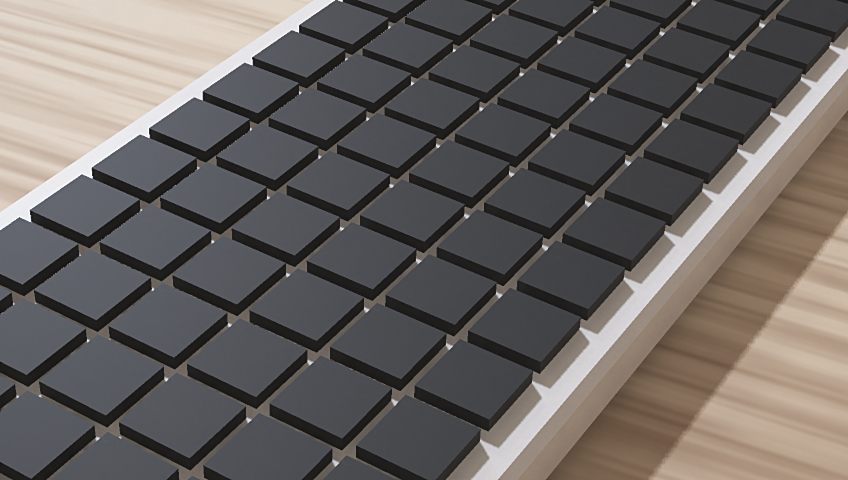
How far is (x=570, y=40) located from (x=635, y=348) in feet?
0.350

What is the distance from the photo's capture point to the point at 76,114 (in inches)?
15.78

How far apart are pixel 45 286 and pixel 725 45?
7.08 inches

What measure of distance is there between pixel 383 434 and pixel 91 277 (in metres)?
0.072

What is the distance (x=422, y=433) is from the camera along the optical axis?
29.2 centimetres

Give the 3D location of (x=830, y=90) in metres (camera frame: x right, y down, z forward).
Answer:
(0.098, -0.036, 0.396)

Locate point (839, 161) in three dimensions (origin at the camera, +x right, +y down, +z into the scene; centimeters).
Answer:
(10.0, -1.9, 39.6)

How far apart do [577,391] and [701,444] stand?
29 millimetres

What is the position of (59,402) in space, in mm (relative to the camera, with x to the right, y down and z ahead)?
(-66, 30, 299)

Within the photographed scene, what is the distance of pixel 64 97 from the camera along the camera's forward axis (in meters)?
0.407

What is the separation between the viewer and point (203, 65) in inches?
16.59

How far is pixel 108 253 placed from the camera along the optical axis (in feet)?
1.093

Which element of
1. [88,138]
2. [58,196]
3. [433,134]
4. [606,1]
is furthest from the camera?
[606,1]

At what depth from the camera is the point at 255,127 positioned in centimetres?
36.8

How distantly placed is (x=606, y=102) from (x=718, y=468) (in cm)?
10.4

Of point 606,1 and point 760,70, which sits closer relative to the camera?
point 760,70

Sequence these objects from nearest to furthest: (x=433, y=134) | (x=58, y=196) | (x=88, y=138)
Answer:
1. (x=58, y=196)
2. (x=433, y=134)
3. (x=88, y=138)

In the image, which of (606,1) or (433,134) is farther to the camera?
(606,1)

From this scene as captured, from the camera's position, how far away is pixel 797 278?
35.9 cm

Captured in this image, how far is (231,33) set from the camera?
0.435 meters

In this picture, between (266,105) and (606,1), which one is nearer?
(266,105)

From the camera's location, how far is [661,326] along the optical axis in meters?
0.335

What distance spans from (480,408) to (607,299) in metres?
0.045
